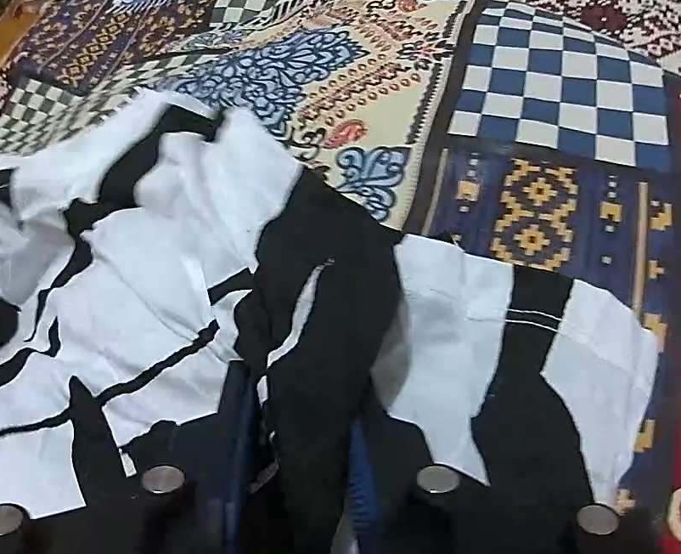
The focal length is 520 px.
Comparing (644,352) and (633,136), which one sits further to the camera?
(633,136)

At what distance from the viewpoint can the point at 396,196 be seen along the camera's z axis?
0.596 feet

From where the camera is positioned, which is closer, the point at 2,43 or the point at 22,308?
the point at 22,308

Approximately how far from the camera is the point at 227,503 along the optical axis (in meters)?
0.07

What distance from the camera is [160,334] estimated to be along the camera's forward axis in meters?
0.14

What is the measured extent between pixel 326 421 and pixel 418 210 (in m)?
0.10

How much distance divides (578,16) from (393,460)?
363 millimetres

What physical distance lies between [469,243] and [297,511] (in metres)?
0.10

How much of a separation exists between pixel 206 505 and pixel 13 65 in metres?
0.54

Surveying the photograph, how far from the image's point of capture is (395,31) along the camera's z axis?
0.785 feet

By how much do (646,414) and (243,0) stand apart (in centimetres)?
41.1

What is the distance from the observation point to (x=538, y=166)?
17.4cm

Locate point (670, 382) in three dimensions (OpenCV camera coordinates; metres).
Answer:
(0.094, 0.030, 0.125)

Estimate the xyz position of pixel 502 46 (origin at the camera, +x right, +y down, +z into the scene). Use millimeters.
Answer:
(74, -101, 211)

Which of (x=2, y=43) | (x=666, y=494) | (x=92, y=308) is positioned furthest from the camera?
(x=2, y=43)

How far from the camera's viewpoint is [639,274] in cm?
14.4

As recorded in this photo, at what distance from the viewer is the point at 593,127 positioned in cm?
17.8

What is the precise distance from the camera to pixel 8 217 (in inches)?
6.27

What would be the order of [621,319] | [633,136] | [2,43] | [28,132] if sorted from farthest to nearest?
[2,43]
[28,132]
[633,136]
[621,319]

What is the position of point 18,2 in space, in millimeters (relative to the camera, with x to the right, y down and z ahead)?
(-600, -520, 754)

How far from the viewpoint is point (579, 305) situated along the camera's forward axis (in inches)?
5.12

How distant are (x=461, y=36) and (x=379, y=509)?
0.694 ft
